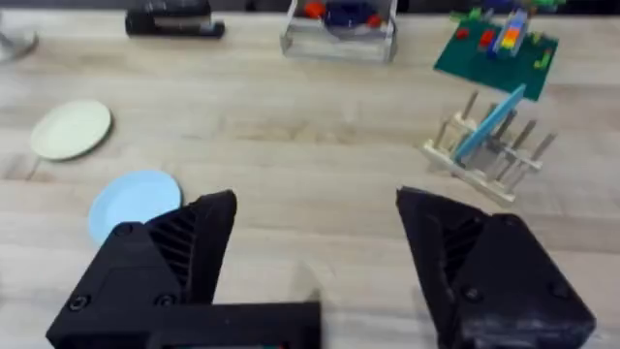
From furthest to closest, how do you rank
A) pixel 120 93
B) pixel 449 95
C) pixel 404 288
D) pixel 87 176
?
pixel 120 93
pixel 449 95
pixel 87 176
pixel 404 288

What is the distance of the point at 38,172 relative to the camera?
0.498 metres

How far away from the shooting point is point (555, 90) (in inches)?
21.12

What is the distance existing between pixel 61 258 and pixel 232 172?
0.227 metres

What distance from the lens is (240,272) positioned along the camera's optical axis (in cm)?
40.4

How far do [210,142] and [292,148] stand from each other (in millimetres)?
120

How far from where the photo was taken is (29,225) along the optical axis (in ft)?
1.482

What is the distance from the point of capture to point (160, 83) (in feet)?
1.934

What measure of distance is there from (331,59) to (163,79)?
0.285 metres

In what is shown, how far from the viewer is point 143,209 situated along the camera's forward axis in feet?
1.478

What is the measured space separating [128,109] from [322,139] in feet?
1.028

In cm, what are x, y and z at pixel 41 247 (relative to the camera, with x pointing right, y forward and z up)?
(-33.5, 43.4, -9.6)

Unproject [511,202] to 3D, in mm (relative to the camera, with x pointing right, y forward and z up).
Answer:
(235, 422, -39)

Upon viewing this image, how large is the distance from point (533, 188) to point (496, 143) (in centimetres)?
7.2

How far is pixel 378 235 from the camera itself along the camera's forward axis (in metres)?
0.421

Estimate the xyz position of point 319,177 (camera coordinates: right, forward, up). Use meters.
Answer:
(0.007, 0.470, -0.011)

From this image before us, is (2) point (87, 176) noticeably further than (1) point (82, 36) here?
No

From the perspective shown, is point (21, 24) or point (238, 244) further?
point (21, 24)

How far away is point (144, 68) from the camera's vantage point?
0.614m

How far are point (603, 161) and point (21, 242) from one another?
74.8 centimetres

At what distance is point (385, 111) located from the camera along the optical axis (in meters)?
0.529

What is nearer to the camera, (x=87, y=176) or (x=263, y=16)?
(x=87, y=176)

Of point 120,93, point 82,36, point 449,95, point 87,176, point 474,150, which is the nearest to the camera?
point 474,150
